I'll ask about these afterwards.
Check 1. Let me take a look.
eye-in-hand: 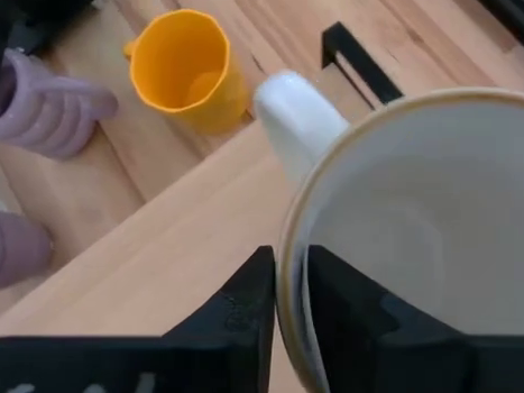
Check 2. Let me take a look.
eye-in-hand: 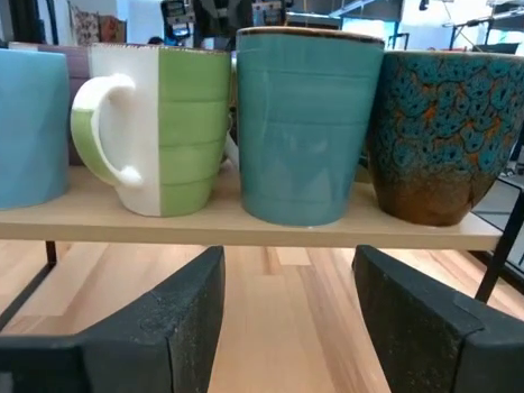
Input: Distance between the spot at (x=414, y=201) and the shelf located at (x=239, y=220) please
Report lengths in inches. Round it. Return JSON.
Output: {"result_in": 5}
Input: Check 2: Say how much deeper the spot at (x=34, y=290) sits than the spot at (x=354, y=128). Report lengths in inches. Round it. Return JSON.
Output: {"result_in": 6}
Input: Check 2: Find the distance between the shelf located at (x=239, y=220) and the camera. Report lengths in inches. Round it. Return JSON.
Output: {"result_in": 10}
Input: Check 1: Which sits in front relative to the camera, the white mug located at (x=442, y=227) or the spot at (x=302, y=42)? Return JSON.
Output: {"result": "white mug located at (x=442, y=227)"}
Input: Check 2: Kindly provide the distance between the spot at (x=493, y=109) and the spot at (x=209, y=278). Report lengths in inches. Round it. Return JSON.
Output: {"result_in": 8}
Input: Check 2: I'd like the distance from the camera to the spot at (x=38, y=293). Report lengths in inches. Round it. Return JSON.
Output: {"result_in": 15}
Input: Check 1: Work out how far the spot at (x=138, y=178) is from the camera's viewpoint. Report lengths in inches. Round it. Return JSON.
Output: {"result_in": 16}
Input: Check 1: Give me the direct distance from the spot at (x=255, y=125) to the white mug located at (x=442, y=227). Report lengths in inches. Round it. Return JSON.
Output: {"result_in": 6}
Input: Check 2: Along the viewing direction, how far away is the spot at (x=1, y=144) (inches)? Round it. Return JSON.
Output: {"result_in": 9}
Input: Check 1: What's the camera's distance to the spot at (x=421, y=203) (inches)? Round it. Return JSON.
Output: {"result_in": 5}
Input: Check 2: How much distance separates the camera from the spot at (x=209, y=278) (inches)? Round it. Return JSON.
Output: {"result_in": 3}
